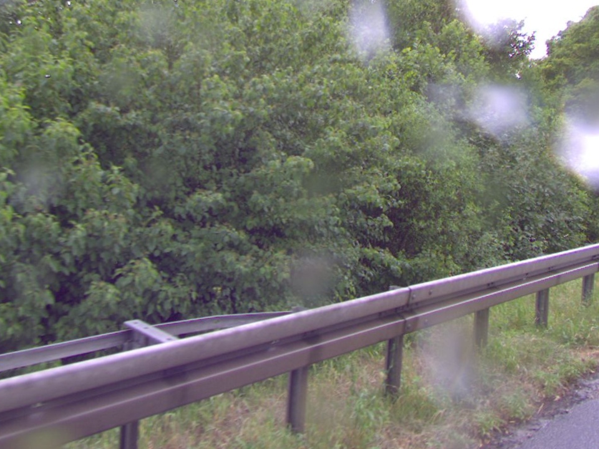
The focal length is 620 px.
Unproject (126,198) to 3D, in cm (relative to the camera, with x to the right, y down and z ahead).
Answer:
(-118, -16, 413)

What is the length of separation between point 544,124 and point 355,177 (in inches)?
385

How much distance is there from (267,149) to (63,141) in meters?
2.05

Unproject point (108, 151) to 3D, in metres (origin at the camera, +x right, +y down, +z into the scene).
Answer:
(-1.70, -0.62, 5.30)

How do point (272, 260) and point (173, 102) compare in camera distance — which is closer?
point (173, 102)

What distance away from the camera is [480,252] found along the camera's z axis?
968cm

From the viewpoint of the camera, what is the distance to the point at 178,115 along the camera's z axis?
482 centimetres

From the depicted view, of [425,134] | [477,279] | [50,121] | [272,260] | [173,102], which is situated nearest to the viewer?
[50,121]

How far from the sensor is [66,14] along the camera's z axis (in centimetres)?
458

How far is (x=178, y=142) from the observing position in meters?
4.58

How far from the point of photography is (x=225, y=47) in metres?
4.94

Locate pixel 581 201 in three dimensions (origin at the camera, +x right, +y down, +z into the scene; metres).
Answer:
(5.15, -0.46, 12.75)

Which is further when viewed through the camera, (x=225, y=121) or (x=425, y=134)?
(x=425, y=134)

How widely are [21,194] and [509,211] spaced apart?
8554mm

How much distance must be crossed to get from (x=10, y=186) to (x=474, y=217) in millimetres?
7063

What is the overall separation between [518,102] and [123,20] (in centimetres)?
1169

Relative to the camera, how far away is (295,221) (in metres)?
5.34

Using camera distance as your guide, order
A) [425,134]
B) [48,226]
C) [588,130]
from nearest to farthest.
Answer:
[48,226]
[425,134]
[588,130]

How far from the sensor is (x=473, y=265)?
31.0 feet

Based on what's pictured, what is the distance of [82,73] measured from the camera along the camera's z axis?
4.88m

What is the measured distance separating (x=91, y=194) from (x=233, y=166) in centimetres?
150

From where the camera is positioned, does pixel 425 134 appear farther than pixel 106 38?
Yes

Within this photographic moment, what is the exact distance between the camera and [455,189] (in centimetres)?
894
